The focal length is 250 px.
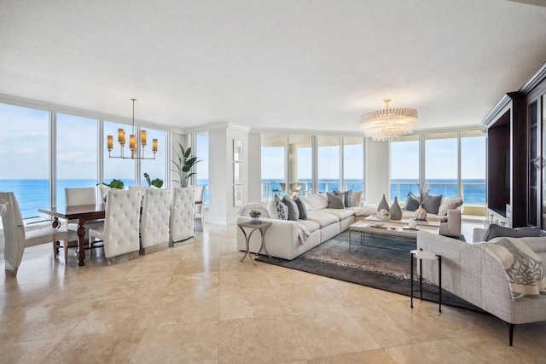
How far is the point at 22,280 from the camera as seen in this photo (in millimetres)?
3084

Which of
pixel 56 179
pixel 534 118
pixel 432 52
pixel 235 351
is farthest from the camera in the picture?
pixel 56 179

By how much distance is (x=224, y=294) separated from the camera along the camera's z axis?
2.72 m

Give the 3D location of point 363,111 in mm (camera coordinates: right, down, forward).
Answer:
(1945, -1516, 5406)

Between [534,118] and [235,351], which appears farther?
[534,118]

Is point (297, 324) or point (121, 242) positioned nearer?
point (297, 324)

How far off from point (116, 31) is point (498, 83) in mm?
4982

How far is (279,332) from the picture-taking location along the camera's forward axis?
2.05 m

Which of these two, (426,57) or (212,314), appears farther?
(426,57)

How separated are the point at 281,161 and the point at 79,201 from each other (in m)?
5.11

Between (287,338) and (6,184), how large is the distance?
15570 millimetres

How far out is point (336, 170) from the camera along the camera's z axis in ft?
27.2

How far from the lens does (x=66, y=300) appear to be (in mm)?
2605

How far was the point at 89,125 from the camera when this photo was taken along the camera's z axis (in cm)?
571

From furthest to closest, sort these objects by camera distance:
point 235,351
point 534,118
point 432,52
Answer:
point 534,118 → point 432,52 → point 235,351

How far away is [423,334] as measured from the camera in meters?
2.02

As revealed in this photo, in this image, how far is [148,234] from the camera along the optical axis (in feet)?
13.7

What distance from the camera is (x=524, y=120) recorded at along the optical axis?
3705 millimetres

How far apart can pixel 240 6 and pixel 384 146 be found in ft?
23.6

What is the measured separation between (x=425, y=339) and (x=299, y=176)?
637cm

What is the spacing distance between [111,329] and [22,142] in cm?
498

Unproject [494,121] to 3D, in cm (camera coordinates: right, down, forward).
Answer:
(432, -118, 493)

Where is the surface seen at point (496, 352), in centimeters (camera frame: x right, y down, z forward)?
(160, 122, 180)
